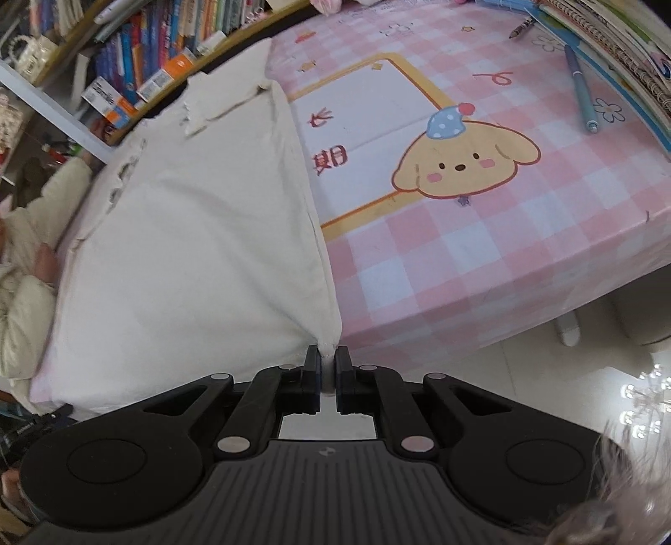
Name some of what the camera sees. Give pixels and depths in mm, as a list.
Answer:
- table [482, 251]: 153 mm

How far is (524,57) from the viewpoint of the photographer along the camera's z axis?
189 millimetres

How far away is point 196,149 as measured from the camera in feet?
1.17

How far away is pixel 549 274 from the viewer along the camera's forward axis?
13.7 cm

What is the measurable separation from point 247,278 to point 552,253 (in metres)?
0.18

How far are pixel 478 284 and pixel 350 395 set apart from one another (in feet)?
0.32

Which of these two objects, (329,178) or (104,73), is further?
(104,73)

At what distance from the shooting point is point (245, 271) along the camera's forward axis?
199 mm

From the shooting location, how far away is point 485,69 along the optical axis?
0.20 meters

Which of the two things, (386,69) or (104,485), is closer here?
(104,485)

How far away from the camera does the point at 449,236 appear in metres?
0.17

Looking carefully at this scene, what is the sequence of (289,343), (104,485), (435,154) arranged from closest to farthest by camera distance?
(104,485) → (289,343) → (435,154)

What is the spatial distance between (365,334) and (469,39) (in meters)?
0.31

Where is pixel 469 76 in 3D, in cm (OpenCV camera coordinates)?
(12.5, -17.3, 20.7)

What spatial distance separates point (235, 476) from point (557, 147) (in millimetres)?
233

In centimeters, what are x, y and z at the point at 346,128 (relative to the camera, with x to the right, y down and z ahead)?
(1.9, -12.5, 24.0)

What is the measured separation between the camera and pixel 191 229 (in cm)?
25.8

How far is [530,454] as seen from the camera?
45mm
